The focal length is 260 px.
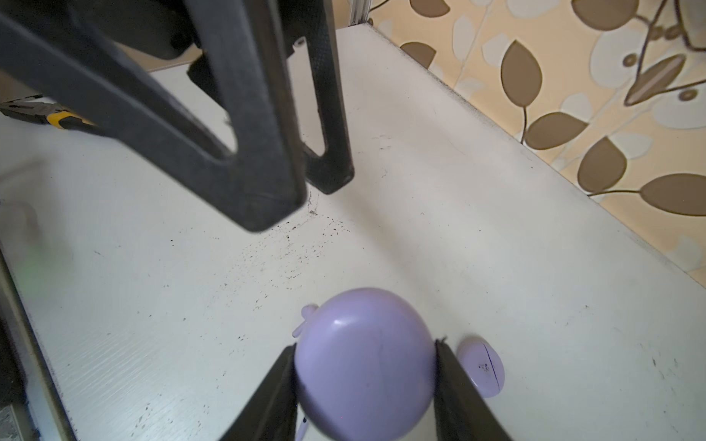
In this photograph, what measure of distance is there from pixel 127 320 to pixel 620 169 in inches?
29.34

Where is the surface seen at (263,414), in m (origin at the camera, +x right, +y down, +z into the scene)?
(-0.022, 0.044, 0.064)

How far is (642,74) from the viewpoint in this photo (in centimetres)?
37.3

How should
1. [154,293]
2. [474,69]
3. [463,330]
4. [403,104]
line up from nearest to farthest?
1. [154,293]
2. [463,330]
3. [403,104]
4. [474,69]

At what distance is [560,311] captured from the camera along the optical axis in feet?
1.113

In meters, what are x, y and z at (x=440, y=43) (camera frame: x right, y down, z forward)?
(0.201, -0.379, 0.571)

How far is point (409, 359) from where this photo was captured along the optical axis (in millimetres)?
82

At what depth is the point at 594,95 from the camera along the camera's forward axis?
42.4 centimetres

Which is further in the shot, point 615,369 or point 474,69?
point 474,69

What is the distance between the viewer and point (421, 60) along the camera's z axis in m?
0.624

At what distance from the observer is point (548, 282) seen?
35.9cm

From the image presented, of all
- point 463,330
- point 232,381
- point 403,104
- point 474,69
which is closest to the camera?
point 232,381

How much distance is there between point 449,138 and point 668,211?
1.291 feet

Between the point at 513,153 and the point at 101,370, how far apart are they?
641 millimetres

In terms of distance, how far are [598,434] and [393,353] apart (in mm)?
366

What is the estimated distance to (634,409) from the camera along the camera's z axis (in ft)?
0.962

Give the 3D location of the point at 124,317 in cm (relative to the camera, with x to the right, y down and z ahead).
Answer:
(-21.4, 8.5, 25.3)

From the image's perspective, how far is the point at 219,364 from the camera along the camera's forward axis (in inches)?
9.75

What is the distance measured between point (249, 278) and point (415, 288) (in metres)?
0.195

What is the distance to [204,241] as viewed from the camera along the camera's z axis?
300 mm

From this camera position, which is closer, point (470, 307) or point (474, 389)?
point (474, 389)

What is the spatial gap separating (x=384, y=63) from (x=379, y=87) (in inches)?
3.60

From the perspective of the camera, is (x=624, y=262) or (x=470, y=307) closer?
(x=470, y=307)
